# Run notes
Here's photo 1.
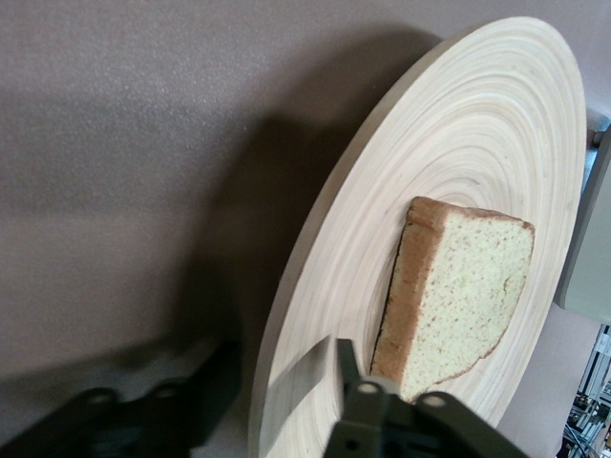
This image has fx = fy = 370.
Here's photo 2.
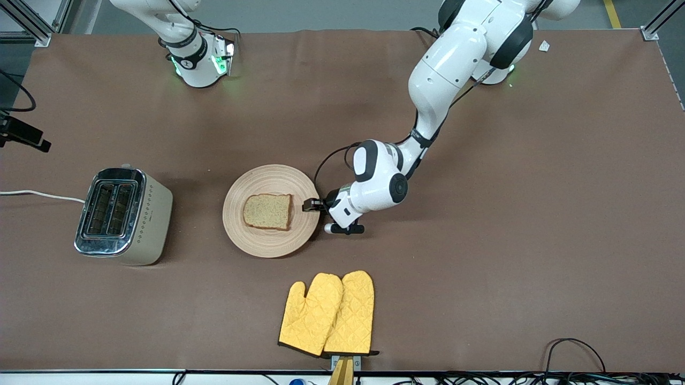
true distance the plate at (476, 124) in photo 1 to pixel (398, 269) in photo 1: 3.3 in
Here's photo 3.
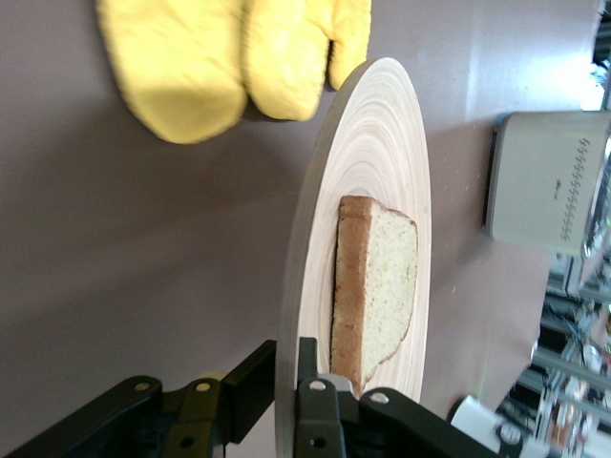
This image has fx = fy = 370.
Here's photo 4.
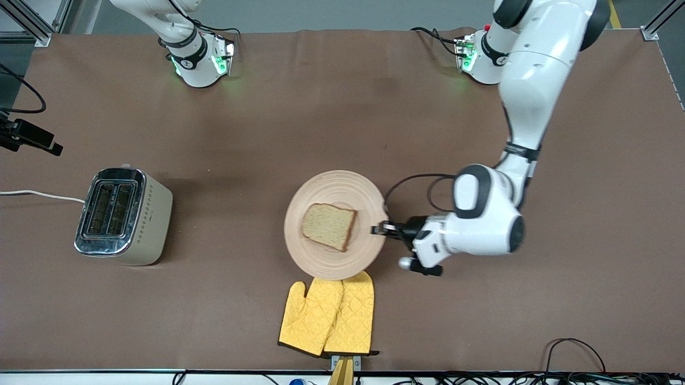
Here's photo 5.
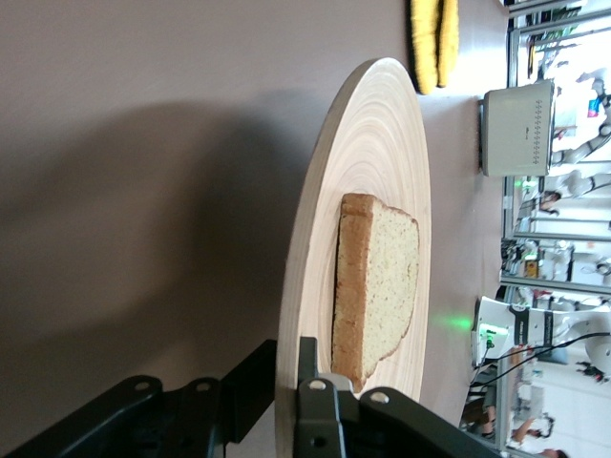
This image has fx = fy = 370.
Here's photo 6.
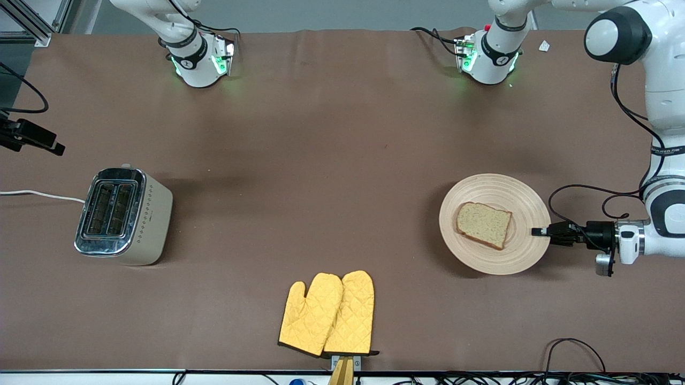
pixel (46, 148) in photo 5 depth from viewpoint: 5.9 in
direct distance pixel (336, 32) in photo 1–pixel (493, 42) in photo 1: 2.6 in
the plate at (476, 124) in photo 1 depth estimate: 7.3 in
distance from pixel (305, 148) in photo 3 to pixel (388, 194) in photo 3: 4.6 in
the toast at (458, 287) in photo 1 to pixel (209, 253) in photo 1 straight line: 5.2 in
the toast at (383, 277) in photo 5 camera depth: 9.5 in
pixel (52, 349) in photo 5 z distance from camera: 6.1 in
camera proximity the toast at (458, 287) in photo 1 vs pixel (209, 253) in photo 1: pixel (209, 253) in photo 1
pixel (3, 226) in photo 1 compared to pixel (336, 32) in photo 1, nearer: pixel (3, 226) in photo 1
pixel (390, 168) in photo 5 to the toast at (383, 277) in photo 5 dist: 3.5 in
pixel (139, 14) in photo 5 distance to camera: 7.1 in
